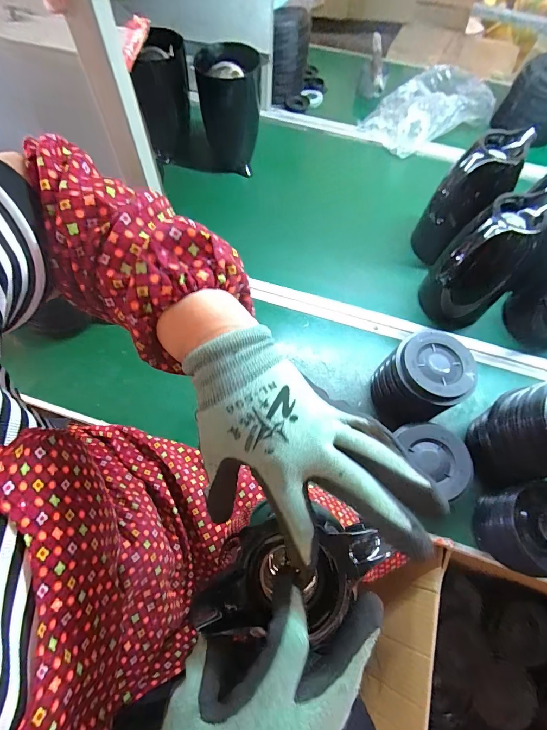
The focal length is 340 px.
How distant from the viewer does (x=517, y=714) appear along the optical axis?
578 millimetres

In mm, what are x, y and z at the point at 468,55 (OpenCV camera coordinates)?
(655, -1028, 1359)

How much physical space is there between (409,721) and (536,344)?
2.167 ft

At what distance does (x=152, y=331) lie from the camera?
0.248 m

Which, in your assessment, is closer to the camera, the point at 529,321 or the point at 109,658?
the point at 109,658

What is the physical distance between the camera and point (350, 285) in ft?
2.926

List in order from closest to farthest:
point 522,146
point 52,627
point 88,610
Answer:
point 52,627
point 88,610
point 522,146

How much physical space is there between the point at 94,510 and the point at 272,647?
169 mm

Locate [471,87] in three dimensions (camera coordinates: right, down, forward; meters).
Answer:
(0.464, -0.641, 0.937)

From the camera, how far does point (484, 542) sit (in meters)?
0.490

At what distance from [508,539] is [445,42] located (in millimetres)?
1682

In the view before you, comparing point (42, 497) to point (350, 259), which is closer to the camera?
point (42, 497)

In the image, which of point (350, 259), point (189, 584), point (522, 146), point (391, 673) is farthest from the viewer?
point (350, 259)

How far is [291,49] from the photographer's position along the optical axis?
928 millimetres

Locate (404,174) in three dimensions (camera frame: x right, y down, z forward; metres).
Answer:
(0.317, -0.454, 0.937)

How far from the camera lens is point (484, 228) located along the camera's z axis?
1.788 feet

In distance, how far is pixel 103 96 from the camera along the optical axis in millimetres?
497

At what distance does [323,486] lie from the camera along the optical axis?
0.200m

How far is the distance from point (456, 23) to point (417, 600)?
78.14 inches

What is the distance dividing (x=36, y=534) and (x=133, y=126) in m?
0.562

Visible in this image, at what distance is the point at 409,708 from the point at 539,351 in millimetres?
642

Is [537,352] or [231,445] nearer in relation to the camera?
[231,445]

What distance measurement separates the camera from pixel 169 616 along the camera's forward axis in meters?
0.328
